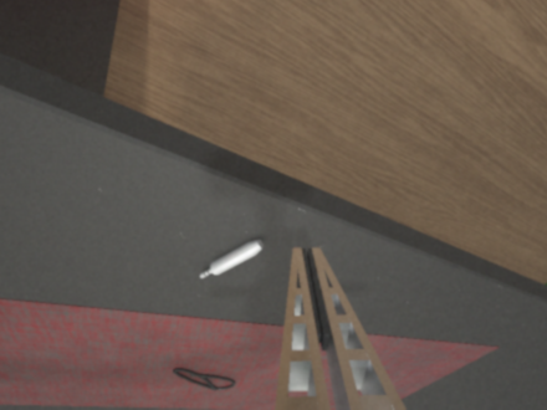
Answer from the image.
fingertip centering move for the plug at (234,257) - Left: 4 centimeters, then down: 3 centimeters.
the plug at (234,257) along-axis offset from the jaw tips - 3 centimeters.
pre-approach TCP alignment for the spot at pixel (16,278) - Left: 20 centimeters, then down: 6 centimeters.
